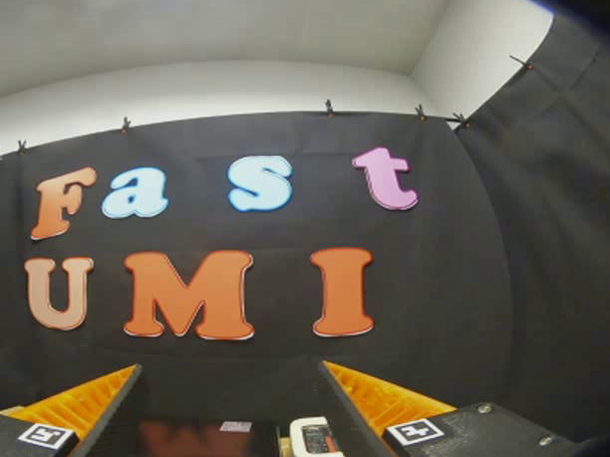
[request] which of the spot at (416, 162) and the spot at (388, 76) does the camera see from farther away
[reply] the spot at (388, 76)
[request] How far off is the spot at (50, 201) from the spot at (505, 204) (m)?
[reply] 1.689 meters
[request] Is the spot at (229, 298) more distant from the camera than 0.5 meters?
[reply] yes
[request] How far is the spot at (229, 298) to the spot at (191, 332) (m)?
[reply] 0.160 meters
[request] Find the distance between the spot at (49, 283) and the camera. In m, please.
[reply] 0.842 meters
